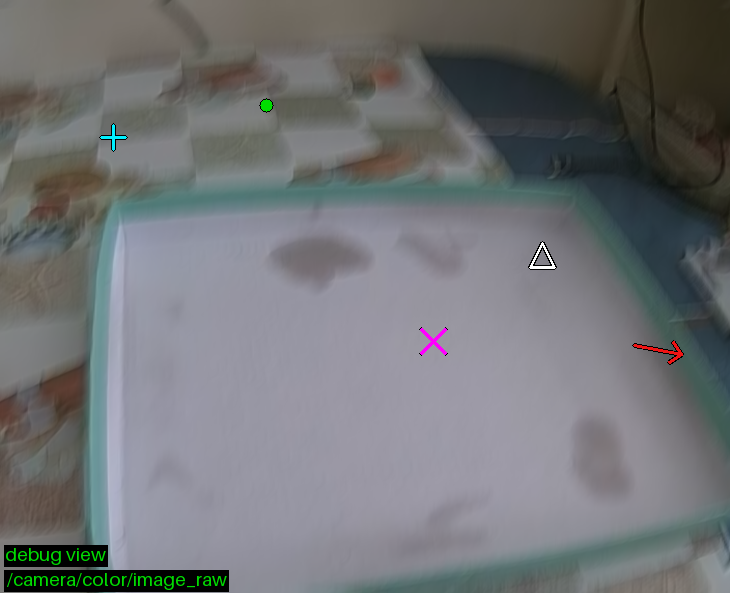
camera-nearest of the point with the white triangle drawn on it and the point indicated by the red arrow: point indicated by the red arrow
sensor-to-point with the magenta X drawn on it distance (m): 0.322
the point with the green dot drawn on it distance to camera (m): 0.496
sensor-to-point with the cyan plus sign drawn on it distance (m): 0.443
